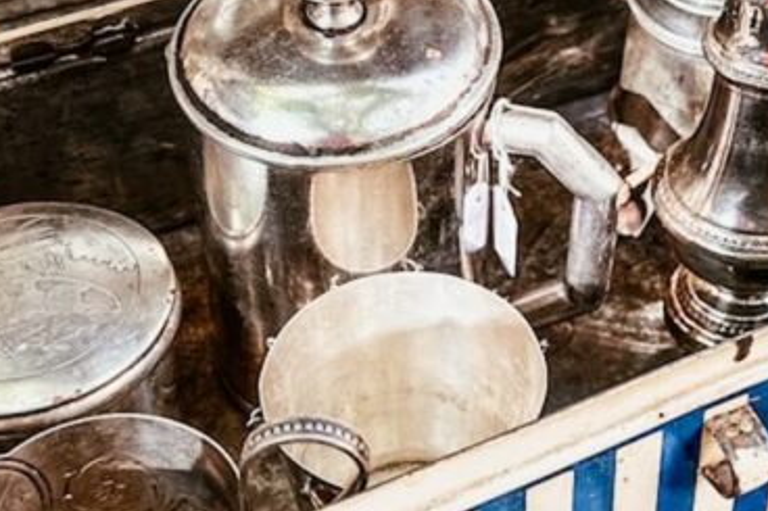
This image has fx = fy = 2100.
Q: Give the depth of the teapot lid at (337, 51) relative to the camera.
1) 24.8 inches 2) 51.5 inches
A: 1) 24.8 inches
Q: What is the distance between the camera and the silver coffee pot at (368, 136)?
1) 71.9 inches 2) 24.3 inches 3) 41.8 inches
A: 2) 24.3 inches
